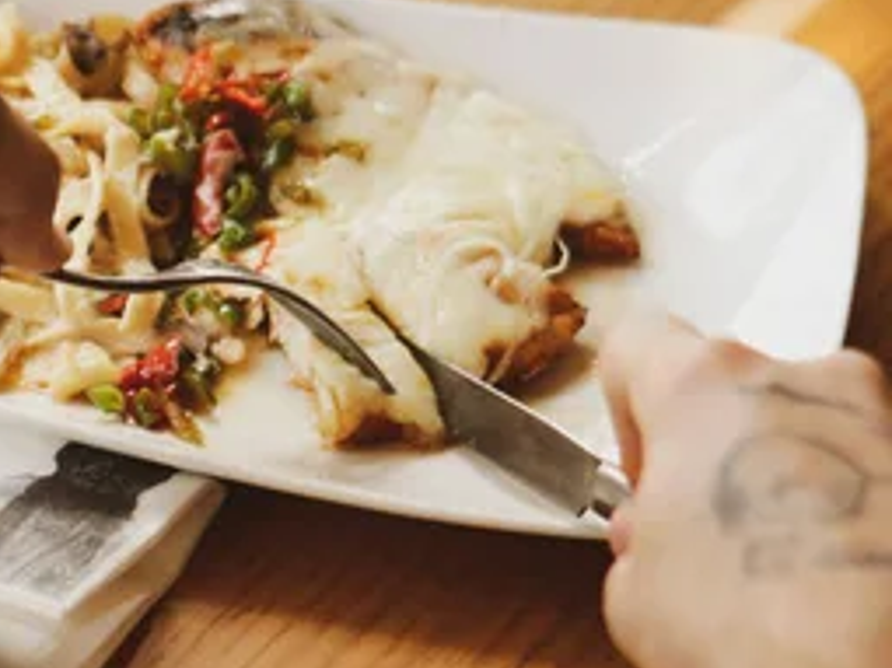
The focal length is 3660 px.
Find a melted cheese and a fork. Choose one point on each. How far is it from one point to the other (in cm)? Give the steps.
Melted cheese: pixel (428, 222), depth ≈ 89.9 cm
Fork: pixel (236, 281), depth ≈ 88.8 cm
Difference in the image plane ≈ 5.0 cm
Depth difference = 89.9 - 88.8 = 1.1 cm
Distance = √(difference in the image plane² + depth difference²) = √(5.0² + 1.1²) = 5.1 cm
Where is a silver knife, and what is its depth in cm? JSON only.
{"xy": [522, 442], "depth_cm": 84.5}
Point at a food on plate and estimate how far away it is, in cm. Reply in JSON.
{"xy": [271, 201], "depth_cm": 92.8}
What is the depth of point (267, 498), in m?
0.862
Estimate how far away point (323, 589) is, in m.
0.844
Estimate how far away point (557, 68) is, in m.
0.948
